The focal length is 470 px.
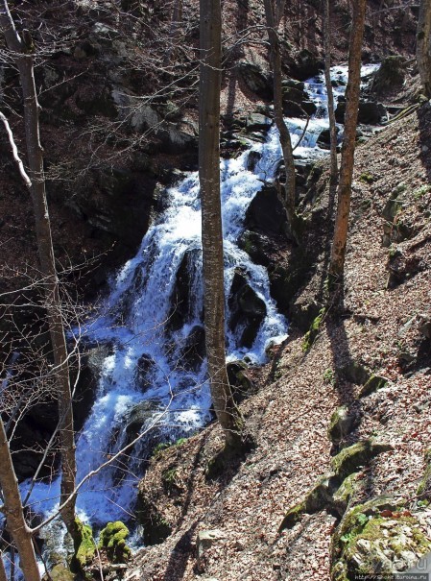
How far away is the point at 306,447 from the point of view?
647 cm

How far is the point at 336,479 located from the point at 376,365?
2325 mm

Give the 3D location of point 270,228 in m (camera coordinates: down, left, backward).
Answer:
(-1.95, -1.71, -14.61)

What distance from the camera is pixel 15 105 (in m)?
18.8

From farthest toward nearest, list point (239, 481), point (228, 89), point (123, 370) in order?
point (228, 89), point (123, 370), point (239, 481)

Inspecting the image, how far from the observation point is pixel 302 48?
83.8 feet

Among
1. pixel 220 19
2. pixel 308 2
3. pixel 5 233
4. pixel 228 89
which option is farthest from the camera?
pixel 308 2

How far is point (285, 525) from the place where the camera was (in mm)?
5250

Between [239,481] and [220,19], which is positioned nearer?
[220,19]

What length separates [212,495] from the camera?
24.3ft

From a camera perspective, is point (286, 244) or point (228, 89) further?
point (228, 89)

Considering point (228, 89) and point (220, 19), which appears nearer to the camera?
point (220, 19)

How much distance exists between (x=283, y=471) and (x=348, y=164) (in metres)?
5.24

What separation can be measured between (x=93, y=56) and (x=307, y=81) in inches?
430

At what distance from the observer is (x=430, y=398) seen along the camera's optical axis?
5258 millimetres

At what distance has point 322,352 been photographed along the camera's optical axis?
852 centimetres

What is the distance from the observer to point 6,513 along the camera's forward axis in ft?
13.5

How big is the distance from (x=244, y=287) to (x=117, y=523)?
6.70 meters

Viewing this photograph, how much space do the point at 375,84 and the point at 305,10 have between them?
32.4ft

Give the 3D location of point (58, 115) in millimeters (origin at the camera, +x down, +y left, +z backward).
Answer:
(-6872, 6192, -18391)

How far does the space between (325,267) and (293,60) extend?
17.0 metres

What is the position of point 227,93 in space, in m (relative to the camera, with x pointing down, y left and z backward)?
(-8.90, -0.52, -21.16)

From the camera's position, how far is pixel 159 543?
302 inches
